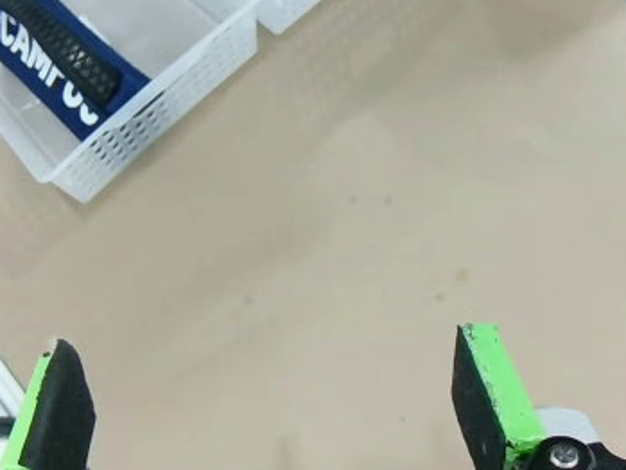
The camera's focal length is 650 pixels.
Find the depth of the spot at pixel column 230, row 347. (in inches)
19.9
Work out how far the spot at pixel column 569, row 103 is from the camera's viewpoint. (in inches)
19.8
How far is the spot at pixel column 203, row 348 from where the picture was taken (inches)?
20.1
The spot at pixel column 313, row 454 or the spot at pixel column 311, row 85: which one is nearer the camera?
spot at pixel column 313, row 454
